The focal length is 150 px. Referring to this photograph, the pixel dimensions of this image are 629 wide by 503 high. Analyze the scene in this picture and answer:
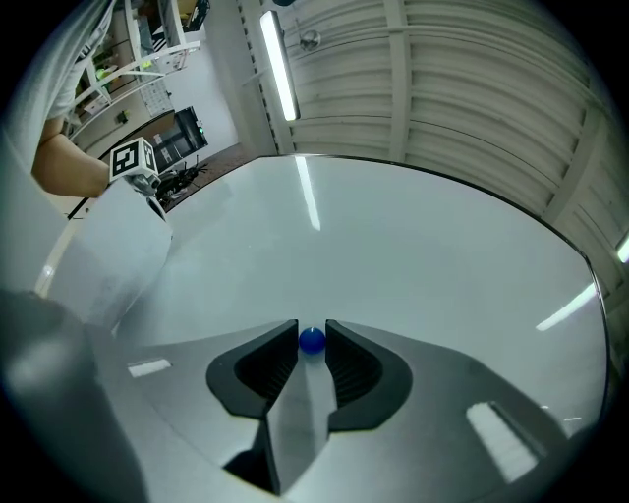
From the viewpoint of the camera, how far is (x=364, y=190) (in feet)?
0.751

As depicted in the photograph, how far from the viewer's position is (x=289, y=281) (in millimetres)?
141

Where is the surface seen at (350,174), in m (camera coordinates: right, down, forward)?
(0.072, -0.150, 0.279)

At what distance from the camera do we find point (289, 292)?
0.438ft

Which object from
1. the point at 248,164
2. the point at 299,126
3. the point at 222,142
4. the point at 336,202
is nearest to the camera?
the point at 336,202

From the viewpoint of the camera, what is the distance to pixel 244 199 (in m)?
0.297

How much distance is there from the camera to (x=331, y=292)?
0.411 feet

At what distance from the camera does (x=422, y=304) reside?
0.100 meters

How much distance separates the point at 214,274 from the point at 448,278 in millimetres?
256

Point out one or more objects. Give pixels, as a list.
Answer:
- small blue round magnet (312,341)
- paper (119,256)

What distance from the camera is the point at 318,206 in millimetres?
219

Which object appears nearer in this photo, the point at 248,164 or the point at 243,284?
the point at 243,284

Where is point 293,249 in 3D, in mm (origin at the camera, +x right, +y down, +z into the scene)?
(-24, 1, 170)

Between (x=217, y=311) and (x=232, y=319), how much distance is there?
0.077ft

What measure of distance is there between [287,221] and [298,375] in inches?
7.11

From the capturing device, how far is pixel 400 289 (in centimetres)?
11.3

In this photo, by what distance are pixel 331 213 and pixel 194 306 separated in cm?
21.1

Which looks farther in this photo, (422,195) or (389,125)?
(389,125)
